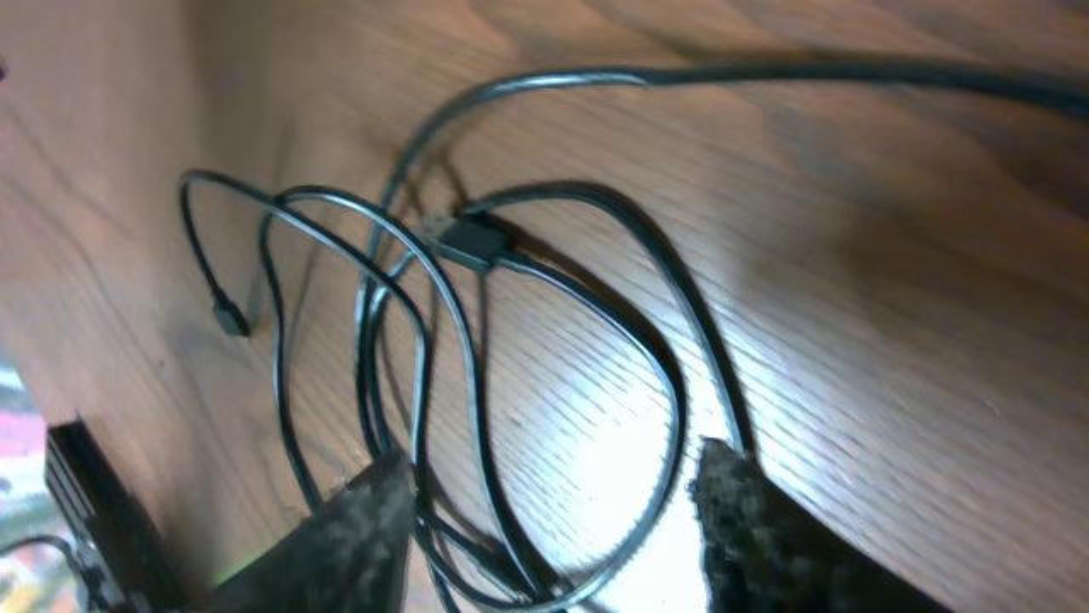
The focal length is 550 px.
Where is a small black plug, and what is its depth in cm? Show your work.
Location: (228, 314)
Edges: (220, 298), (239, 336)
Span in pixels = √((239 - 220)² + (336 - 298)²) = 42 px
Physical span ≈ 2.0 cm
Depth = focal length × physical span / span in pixels = 550 × 2.0 / 42 = 26.2 cm
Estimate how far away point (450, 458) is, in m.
0.205
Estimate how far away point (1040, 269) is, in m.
0.105
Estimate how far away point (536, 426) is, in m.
0.180
